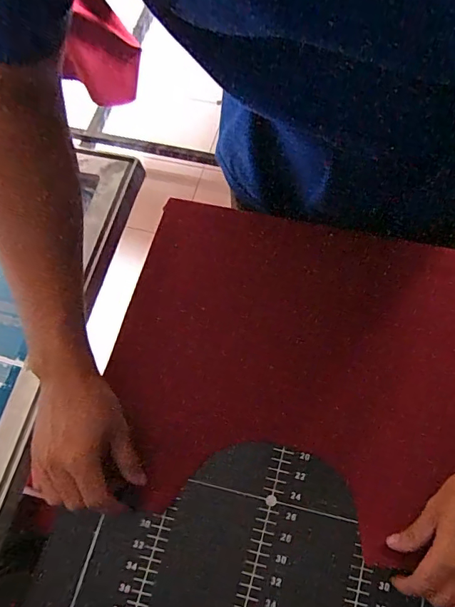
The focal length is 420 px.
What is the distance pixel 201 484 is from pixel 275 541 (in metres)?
0.09

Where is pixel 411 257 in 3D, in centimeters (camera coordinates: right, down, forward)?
(19.6, -4.7, 42.6)

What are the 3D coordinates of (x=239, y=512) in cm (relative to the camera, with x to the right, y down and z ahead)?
(1.2, 20.6, 38.2)

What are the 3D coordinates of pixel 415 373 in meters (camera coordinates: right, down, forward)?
(0.199, 0.073, 0.406)

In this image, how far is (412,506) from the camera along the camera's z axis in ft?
1.12

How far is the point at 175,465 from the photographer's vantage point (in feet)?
1.38

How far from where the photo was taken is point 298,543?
14.19 inches

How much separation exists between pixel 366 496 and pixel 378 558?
5.7 centimetres

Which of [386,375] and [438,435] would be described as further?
[386,375]

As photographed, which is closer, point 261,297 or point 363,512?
point 363,512

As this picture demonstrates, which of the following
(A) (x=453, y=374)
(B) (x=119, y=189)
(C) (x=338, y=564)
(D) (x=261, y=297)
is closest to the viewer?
(C) (x=338, y=564)

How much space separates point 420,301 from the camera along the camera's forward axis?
42.1cm

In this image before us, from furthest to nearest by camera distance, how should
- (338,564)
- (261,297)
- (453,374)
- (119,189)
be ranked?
(119,189) → (261,297) → (453,374) → (338,564)

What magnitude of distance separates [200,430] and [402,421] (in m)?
0.21

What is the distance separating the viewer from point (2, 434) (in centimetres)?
43.7

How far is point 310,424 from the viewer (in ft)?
1.35

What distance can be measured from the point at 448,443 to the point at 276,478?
176mm

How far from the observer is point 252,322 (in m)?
0.48

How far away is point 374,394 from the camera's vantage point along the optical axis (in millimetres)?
412

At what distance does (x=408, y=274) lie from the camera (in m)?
0.43

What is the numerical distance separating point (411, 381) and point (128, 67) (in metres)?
0.98

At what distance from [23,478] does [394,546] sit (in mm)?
365

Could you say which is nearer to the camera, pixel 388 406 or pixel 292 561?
pixel 292 561
